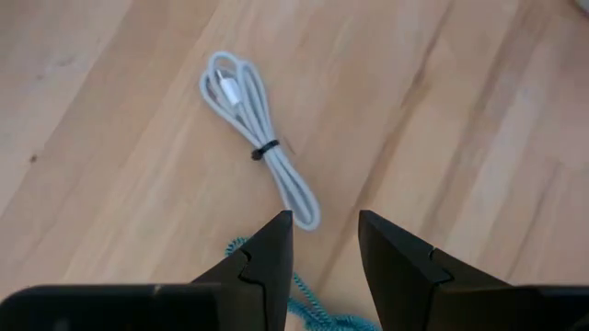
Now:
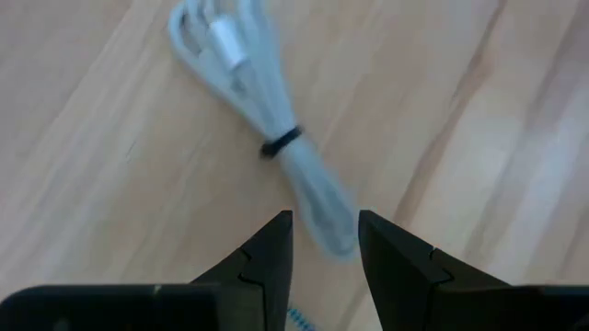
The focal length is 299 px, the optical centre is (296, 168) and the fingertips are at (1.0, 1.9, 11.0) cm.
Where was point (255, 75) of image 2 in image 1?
[246, 111]
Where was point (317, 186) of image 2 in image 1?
[288, 180]
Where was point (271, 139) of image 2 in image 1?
[257, 148]
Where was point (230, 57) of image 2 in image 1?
[231, 101]
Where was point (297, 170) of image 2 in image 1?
[275, 169]
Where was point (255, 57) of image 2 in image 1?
[245, 100]
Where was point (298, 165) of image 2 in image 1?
[275, 165]
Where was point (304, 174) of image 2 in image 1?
[279, 172]
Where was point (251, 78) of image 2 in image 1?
[244, 113]
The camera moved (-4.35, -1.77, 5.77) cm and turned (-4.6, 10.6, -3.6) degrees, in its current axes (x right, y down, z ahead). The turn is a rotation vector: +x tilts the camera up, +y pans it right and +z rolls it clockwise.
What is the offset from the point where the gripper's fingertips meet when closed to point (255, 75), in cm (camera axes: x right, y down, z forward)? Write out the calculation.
Match in image 1: (246, 111)
Lens distortion: small
With the camera's turn undone = (246, 111) rotated by (4.6, -10.6, 3.6) degrees = (190, 77)
Disparity in x = 190 - 255 = -65 px
Pixels from centre = 190 - 296 = -106 px
Depth = (focal length * move right - pixels from centre * move ahead) / disparity = (299 * (-4.35) - (-106) * 5.77) / (-65) = (-1300.65 - (-611.62)) / (-65) = -689.03 / (-65) = 10.6 cm
Right of the camera = (x - centre x) * depth / focal length = (255 - 296) * 10.6 / 299 = -1.5 cm
Down from the camera = (y - centre y) * depth / focal length = (75 - 168) * 10.6 / 299 = -3.3 cm
From the fingertips = (right, down, depth) - fingertips = (-1.5, -3.3, 10.6) - (1.0, 1.9, 11.0) = (-2.5, -5.2, -0.4) cm
Is that point where the fingertips would close? no
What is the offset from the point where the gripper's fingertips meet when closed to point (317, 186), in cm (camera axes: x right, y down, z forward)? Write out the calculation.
Match in image 1: (288, 180)
Lens distortion: small
With the camera's turn undone = (288, 180) rotated by (4.6, -10.6, 3.6) degrees = (232, 154)
Disparity in x = 232 - 317 = -85 px
Pixels from centre = 232 - 296 = -64 px
Depth = (focal length * move right - pixels from centre * move ahead) / disparity = (299 * (-4.35) - (-64) * 5.77) / (-85) = (-1300.65 - (-369.28)) / (-85) = -931.37 / (-85) = 11.0 cm
Right of the camera = (x - centre x) * depth / focal length = (317 - 296) * 11.0 / 299 = 0.8 cm
Down from the camera = (y - centre y) * depth / focal length = (186 - 168) * 11.0 / 299 = 0.7 cm
From the fingertips = (right, down, depth) - fingertips = (0.8, 0.7, 11.0) - (1.0, 1.9, 11.0) = (-0.2, -1.2, 0.0) cm
Is that point where the fingertips would close? maybe
